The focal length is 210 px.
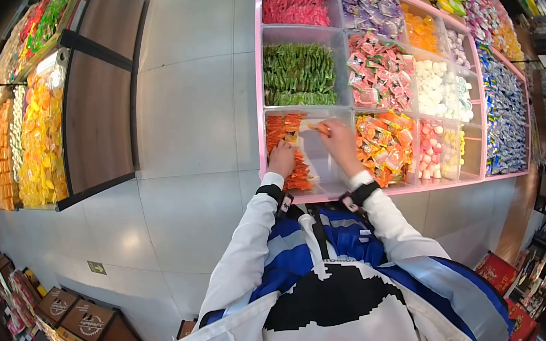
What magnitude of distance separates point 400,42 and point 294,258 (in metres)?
0.731

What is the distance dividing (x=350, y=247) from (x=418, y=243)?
0.144 metres

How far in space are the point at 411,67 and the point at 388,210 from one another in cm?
50.3

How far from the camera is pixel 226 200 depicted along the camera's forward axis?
1.424m

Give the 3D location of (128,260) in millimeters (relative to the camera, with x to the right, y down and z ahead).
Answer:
(-1278, 750, 1378)

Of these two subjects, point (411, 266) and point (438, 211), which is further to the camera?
point (438, 211)

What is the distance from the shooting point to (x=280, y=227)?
1.621 ft

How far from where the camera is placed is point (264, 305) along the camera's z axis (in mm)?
190

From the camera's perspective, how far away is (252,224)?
1.335 feet

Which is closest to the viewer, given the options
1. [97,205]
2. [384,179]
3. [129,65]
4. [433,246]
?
[433,246]

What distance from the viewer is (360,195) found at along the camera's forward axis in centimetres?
42.6

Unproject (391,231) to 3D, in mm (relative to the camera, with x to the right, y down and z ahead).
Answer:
(234, 119, 355)

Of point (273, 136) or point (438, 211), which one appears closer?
point (273, 136)

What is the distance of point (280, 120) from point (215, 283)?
488 millimetres

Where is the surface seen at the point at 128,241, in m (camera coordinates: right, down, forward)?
(-1.224, 0.568, 1.370)

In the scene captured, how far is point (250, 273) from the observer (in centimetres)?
31.3

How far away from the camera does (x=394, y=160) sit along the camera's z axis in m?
0.567

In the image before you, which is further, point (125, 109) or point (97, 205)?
point (97, 205)

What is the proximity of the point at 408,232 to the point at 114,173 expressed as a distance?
1412 mm

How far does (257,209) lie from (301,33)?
0.577 meters

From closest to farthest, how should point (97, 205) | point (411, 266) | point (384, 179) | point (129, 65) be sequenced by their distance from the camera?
point (411, 266) → point (384, 179) → point (129, 65) → point (97, 205)

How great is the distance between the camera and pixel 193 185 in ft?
4.493

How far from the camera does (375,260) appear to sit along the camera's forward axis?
37.6cm
